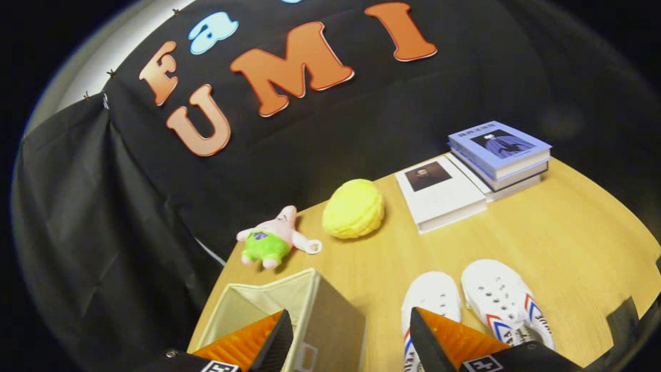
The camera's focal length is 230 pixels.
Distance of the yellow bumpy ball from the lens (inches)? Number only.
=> 19.6
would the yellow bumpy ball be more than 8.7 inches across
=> no
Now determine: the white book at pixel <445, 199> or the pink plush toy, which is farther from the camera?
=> pink plush toy
